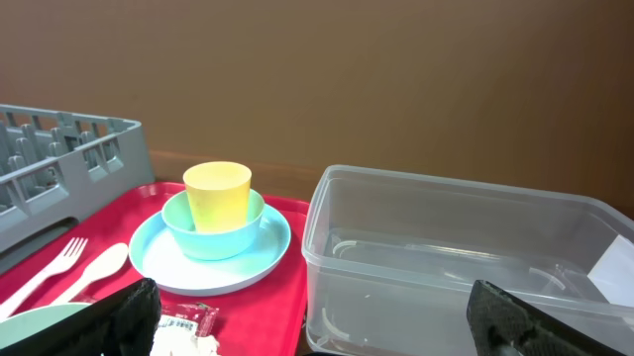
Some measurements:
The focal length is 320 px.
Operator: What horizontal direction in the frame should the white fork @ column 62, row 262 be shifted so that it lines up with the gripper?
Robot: right
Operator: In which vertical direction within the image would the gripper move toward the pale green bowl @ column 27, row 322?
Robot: down
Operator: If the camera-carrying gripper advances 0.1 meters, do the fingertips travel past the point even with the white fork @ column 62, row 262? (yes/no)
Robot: no
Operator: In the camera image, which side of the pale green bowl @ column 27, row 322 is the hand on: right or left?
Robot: right
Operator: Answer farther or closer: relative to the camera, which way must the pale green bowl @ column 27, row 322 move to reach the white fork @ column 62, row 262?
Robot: farther
